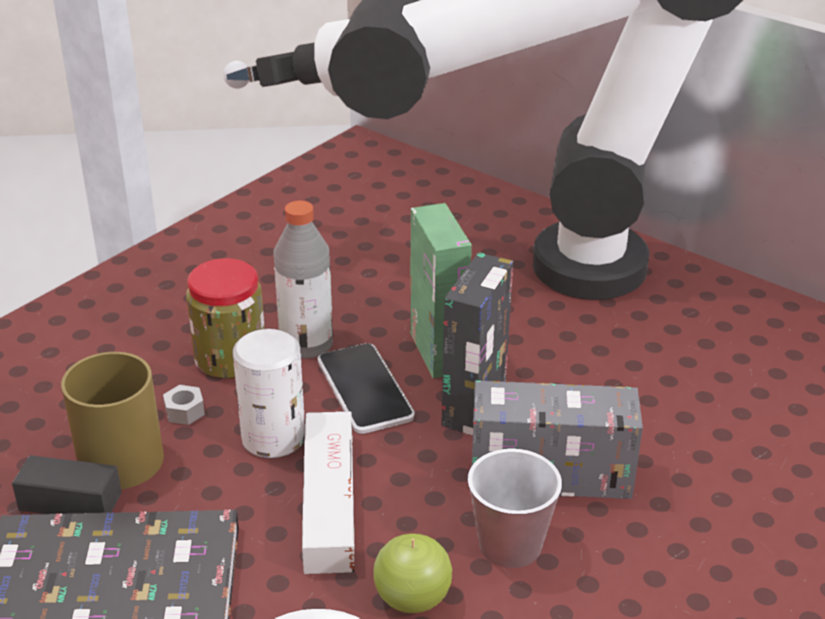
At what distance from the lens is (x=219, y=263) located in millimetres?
1361

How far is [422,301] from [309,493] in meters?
0.287

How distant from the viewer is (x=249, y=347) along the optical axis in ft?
4.009

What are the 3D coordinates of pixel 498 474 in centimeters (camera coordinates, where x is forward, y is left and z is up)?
(116.6, -8.1, -15.6)

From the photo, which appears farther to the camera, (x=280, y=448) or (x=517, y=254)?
(x=517, y=254)

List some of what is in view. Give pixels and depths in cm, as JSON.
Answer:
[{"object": "can", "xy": [269, 393], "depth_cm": 121.6}, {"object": "box", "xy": [434, 277], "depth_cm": 130.1}]

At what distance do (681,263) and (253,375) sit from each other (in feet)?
2.075

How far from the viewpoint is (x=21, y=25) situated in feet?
10.919

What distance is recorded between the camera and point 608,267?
1.500 meters

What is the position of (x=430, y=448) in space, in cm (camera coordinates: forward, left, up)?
(128.4, -1.8, -14.5)

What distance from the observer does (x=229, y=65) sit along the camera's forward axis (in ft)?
4.851

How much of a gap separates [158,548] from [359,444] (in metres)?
0.249

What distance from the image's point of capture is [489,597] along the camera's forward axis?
1.119 metres

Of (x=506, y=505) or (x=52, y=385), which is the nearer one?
(x=506, y=505)

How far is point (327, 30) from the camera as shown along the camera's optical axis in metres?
1.391

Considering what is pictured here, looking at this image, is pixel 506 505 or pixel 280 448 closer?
pixel 506 505

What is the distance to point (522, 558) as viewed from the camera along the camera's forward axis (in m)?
1.141

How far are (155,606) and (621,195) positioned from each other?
702 millimetres
